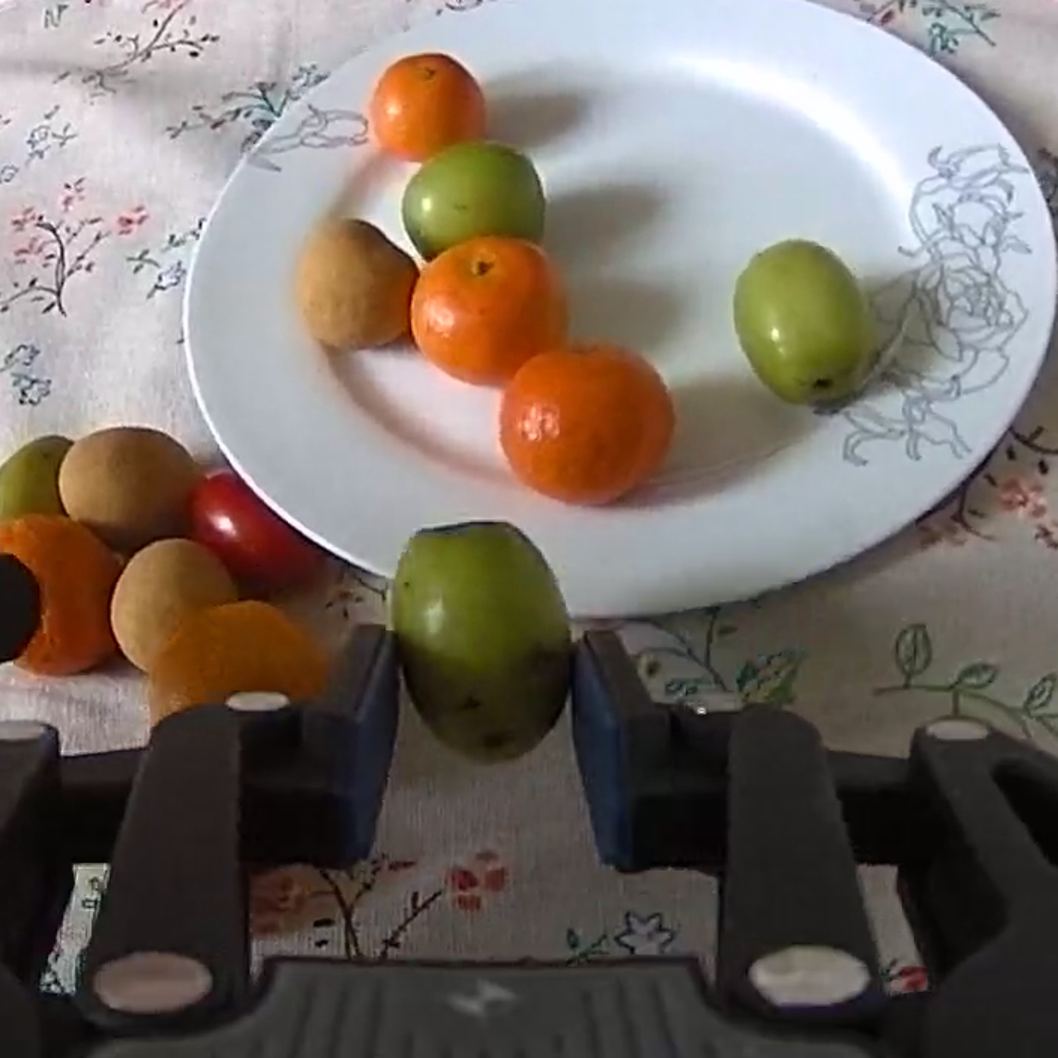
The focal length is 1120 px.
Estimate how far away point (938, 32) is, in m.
0.289
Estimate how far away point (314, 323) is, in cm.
24.9
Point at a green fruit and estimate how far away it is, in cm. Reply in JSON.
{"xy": [480, 637], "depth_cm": 13.6}
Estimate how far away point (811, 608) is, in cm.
19.5
